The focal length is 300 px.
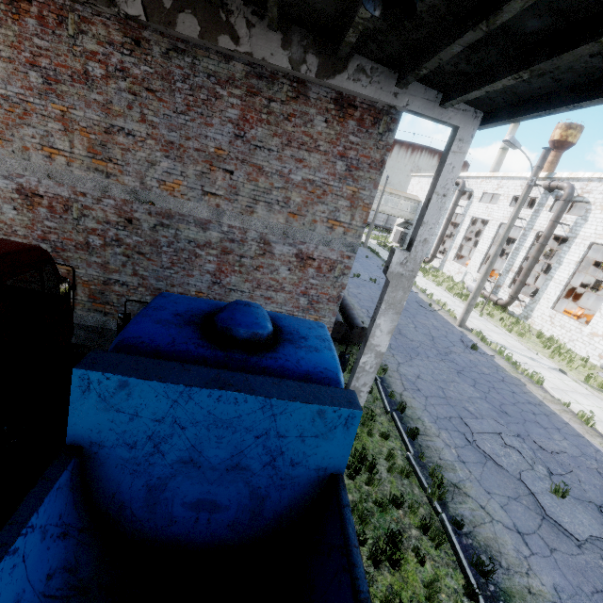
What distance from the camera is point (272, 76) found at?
6.28 meters

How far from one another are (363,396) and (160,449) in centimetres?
674

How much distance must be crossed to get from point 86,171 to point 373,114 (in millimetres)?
6499

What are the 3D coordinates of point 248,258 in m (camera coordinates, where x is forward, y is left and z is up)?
(7.72, 1.36, 1.10)

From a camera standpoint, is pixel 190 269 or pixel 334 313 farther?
pixel 334 313

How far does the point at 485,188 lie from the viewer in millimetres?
31766

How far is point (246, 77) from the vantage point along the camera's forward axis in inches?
246

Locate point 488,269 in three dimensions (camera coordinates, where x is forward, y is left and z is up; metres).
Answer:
(17.47, -10.84, 1.83)

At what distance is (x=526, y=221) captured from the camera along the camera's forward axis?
26000mm

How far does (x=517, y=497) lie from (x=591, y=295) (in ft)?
120

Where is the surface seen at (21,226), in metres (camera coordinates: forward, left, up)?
(7.01, 6.52, 1.74)

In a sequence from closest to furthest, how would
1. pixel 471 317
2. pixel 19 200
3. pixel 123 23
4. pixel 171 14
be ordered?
pixel 171 14 → pixel 123 23 → pixel 19 200 → pixel 471 317

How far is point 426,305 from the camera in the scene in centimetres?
2138

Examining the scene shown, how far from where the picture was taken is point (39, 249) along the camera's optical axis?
5.05m

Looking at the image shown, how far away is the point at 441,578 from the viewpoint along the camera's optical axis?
5.39 m

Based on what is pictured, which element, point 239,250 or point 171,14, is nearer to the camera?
point 171,14

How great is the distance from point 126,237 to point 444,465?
9.89m

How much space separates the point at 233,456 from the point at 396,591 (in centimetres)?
441

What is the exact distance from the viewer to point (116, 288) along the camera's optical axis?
776cm

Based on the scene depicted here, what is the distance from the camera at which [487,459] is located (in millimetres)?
8516

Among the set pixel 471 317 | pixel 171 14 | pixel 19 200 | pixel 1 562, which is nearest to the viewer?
pixel 1 562

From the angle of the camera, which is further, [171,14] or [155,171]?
[155,171]

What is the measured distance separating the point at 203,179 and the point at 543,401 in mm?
15206
